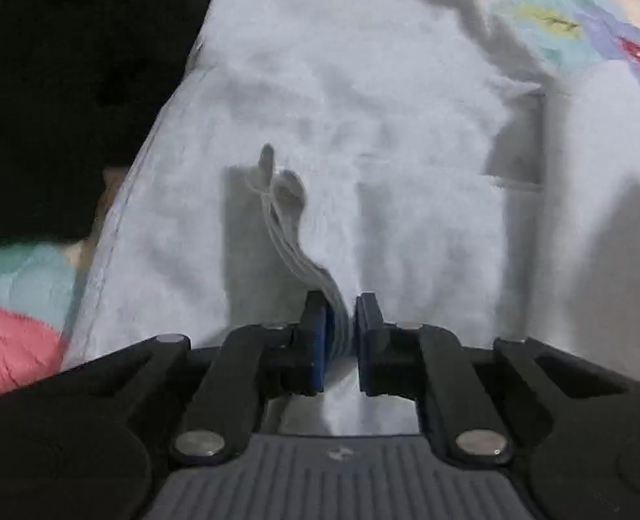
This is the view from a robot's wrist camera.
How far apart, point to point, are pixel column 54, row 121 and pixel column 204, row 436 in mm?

143 mm.

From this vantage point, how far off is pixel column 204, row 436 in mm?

66 mm.

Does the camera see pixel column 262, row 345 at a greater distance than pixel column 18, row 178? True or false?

False.

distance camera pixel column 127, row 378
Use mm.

82 mm.

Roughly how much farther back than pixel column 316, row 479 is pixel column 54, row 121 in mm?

97 mm.

